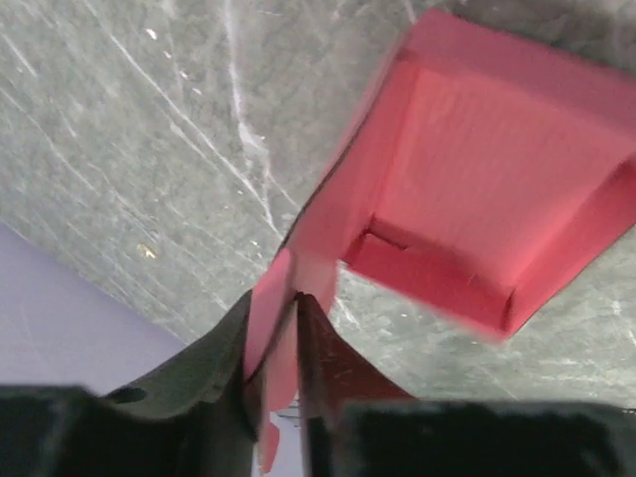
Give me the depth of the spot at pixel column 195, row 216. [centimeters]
Roughly 32.2 centimeters.
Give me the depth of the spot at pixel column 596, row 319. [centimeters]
Roughly 24.1 centimeters.
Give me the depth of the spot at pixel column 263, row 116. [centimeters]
Roughly 22.1 centimeters.
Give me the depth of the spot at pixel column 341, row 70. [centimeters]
Roughly 18.5 centimeters.
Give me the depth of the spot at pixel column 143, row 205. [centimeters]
Roughly 33.9 centimeters.
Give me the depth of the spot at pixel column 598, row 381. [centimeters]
Roughly 28.6 centimeters.
